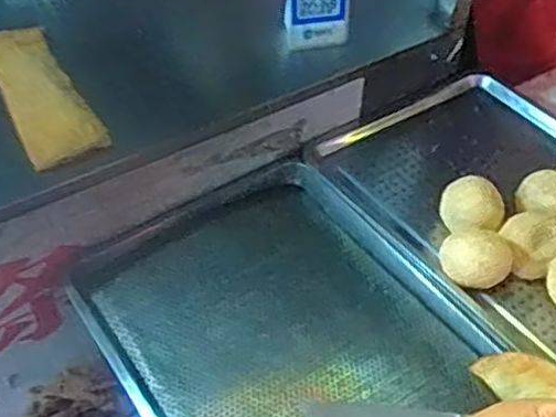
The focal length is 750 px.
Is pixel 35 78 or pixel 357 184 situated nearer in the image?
pixel 35 78

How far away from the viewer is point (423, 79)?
125.3 cm

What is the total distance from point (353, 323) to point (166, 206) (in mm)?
318

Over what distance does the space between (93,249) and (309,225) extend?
0.30 meters

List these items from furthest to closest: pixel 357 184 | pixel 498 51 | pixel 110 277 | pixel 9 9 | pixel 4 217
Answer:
pixel 498 51, pixel 9 9, pixel 357 184, pixel 110 277, pixel 4 217

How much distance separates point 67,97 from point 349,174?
430 millimetres

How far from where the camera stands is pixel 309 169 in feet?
3.79

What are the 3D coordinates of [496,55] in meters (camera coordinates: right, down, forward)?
(0.463, -0.323, 1.579)

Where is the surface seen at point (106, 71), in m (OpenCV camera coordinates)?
(-0.303, -0.243, 1.324)

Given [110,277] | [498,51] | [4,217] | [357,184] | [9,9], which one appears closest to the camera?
[4,217]

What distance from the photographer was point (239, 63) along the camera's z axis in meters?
1.34

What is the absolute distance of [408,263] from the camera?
3.286 ft

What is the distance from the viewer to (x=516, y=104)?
50.33 inches

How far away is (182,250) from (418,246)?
325mm

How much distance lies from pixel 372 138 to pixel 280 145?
17.6cm

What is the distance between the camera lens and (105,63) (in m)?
1.32

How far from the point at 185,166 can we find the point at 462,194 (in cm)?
38.0

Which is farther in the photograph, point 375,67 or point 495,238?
point 375,67

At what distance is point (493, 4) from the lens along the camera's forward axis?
150.9 centimetres

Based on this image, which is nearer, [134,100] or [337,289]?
[337,289]

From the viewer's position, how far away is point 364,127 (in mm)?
1217

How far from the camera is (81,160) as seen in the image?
3.082ft

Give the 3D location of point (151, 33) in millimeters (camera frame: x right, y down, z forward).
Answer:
(-224, -310, 1326)
